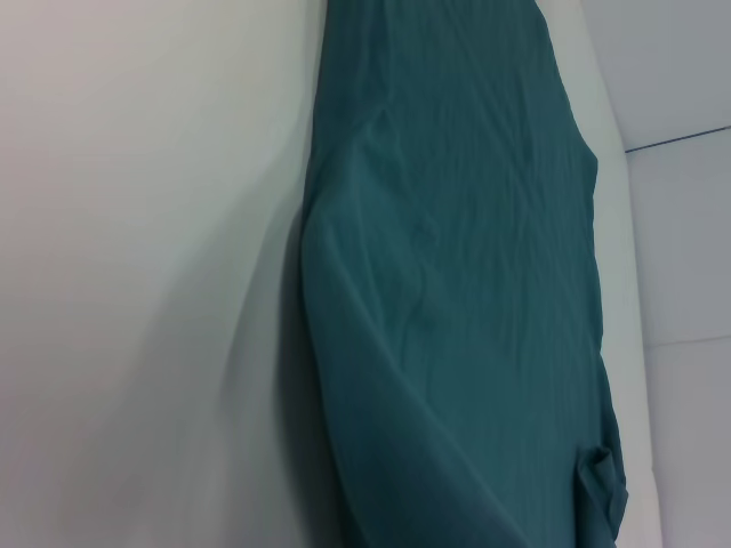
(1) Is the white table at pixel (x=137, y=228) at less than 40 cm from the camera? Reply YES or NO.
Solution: YES
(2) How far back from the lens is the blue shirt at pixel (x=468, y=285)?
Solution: 38.1 cm
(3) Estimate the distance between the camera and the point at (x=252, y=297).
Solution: 20.9 cm
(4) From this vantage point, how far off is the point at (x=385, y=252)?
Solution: 28.1 cm
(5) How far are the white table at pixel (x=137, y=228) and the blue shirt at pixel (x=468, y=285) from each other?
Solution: 23.9 cm
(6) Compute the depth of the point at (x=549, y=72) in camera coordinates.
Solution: 68.7 cm
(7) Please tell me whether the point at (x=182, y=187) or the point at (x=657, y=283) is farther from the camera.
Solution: the point at (x=657, y=283)
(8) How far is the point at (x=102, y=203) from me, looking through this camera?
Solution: 16.4 cm
